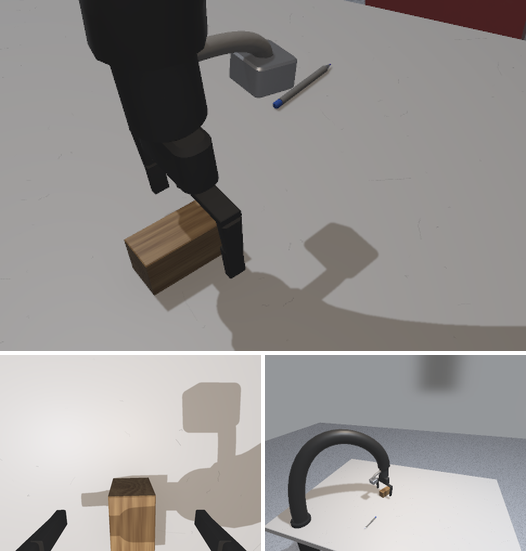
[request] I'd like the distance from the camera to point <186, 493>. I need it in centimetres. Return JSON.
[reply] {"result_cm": 13.6}
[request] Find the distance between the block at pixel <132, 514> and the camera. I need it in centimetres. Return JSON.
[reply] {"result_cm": 9.8}
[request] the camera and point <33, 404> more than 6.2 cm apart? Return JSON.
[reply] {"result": true}
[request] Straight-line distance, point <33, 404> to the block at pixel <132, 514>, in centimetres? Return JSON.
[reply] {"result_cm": 12.1}
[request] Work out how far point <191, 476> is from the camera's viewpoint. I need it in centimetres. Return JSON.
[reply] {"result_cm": 13.3}
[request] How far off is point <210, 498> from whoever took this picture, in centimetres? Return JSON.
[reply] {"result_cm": 13.7}
